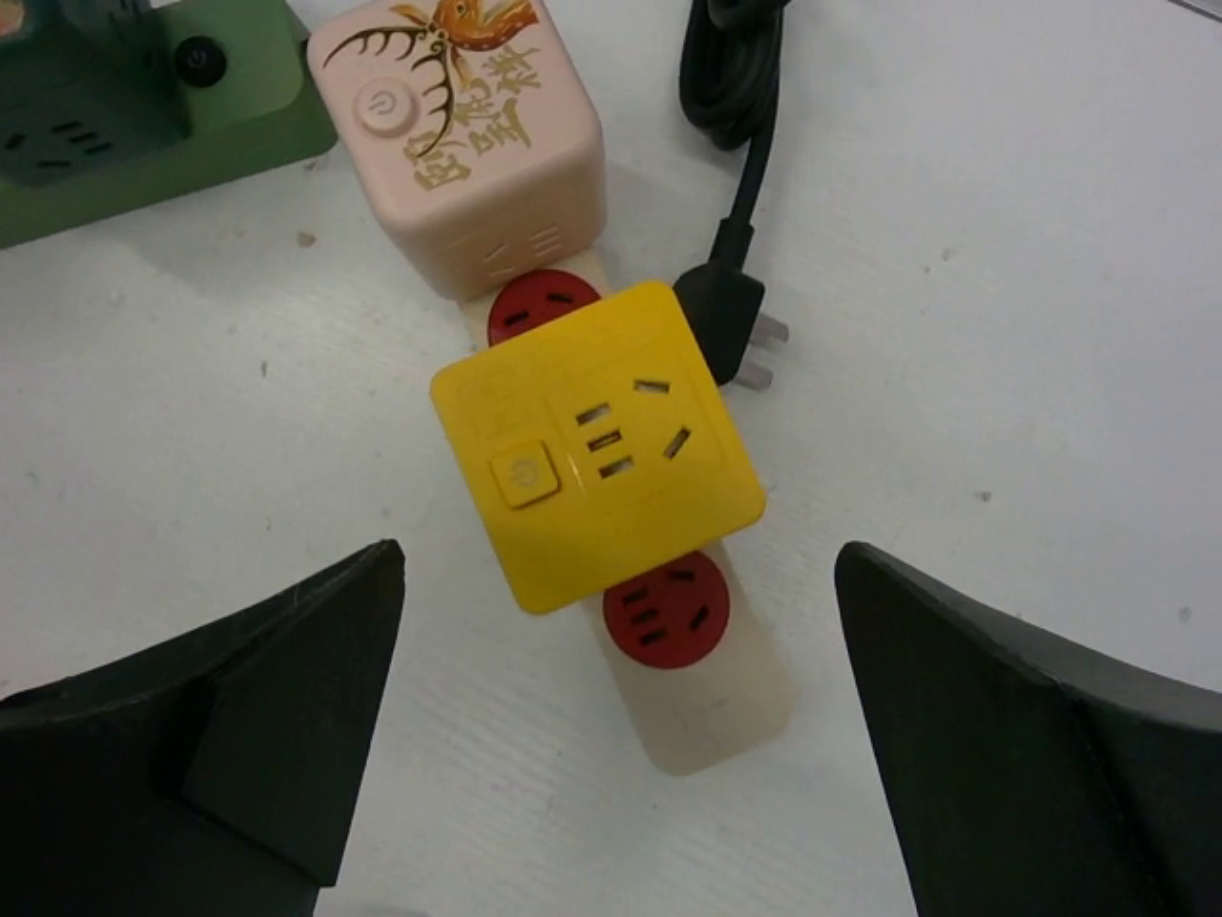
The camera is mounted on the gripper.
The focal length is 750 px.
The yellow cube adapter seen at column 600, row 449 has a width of 5.7 cm.
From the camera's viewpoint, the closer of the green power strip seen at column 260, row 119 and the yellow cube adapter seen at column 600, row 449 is the yellow cube adapter.
